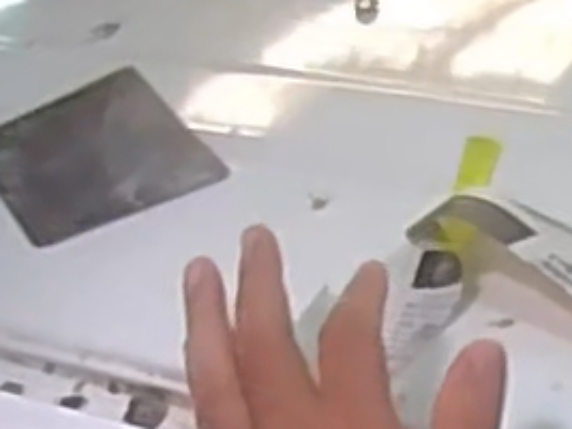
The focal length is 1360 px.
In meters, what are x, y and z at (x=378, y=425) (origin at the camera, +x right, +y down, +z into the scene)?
(0.030, 0.069, 0.452)

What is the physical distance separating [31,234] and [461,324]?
0.23 metres

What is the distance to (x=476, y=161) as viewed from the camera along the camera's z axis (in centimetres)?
64.6

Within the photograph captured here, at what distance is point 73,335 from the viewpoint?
0.64 metres

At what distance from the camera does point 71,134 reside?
751 millimetres

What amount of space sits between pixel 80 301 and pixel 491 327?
0.20 meters

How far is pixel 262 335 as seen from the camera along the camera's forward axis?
1.568ft

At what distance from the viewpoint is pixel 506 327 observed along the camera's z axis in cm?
54.8

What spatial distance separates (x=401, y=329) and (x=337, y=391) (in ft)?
0.33

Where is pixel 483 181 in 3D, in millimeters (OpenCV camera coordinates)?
(91, -15, 628)

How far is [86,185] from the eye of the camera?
2.316ft

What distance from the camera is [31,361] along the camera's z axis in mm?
617

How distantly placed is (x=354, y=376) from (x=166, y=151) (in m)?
0.28

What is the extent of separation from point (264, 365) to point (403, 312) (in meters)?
0.11

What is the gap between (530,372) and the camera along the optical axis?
0.53 meters

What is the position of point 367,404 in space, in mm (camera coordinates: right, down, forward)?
(27, 63, 456)

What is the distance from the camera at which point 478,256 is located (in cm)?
57.0

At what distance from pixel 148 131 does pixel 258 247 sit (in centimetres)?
24.0

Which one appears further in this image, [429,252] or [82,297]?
[82,297]
